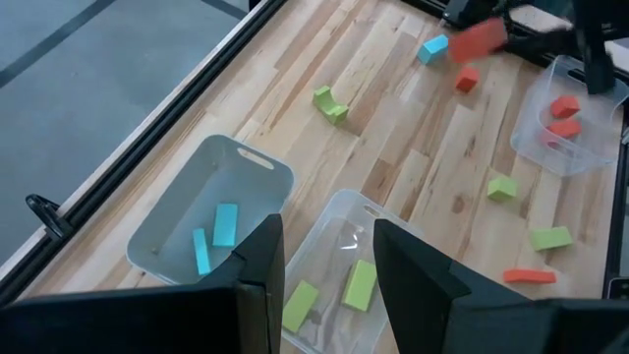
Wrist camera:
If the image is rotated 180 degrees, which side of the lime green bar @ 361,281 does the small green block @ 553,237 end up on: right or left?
left

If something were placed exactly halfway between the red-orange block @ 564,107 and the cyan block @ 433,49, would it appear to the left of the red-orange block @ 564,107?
yes

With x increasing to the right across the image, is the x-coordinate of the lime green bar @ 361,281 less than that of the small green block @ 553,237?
yes

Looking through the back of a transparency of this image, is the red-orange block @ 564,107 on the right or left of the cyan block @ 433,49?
left

